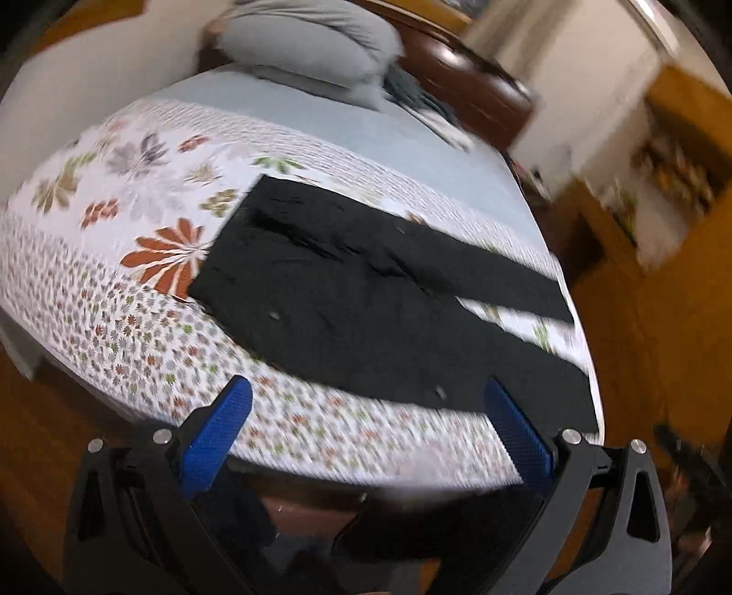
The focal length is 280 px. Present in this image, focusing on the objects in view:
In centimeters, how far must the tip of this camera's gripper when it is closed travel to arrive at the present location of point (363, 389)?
25.0

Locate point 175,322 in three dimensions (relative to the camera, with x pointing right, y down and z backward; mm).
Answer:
(-244, 27, -297)

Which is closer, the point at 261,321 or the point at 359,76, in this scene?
the point at 261,321

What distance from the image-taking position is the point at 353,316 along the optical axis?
0.409m

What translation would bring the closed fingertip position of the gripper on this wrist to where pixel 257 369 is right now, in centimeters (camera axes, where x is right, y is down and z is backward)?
(-13.7, 5.0, -19.3)

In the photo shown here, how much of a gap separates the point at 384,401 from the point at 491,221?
0.782 m

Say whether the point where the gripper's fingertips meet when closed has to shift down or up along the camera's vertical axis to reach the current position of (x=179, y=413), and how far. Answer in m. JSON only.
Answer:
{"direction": "down", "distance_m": 0.094}

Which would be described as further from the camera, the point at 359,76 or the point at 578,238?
the point at 578,238

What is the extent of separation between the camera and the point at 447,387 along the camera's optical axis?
41.1 cm

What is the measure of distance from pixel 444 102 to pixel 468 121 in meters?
0.229

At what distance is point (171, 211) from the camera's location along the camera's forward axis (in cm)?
38.3

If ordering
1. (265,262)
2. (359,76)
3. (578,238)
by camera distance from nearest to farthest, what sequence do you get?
1. (265,262)
2. (359,76)
3. (578,238)

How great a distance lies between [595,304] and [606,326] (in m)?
0.195

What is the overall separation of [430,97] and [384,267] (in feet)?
4.728

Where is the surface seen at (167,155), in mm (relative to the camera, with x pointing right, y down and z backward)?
(-454, -331, -453)

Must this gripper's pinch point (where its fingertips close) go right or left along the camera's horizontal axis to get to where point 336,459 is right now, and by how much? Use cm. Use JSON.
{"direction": "left", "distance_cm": 3.9}

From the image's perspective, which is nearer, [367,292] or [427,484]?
[427,484]

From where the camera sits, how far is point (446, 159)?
3.578ft

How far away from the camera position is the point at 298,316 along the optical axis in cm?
37.3

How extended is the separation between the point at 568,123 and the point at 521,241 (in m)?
1.846

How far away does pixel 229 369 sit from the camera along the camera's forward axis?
305 mm

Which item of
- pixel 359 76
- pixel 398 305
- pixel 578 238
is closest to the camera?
pixel 398 305

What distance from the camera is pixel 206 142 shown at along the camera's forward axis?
0.532 meters

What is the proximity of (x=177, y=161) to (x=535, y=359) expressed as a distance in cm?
90.9

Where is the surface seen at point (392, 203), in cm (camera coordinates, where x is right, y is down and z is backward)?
(6.5, -25.1, -69.4)

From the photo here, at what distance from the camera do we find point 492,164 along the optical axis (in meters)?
1.462

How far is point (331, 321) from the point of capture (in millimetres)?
390
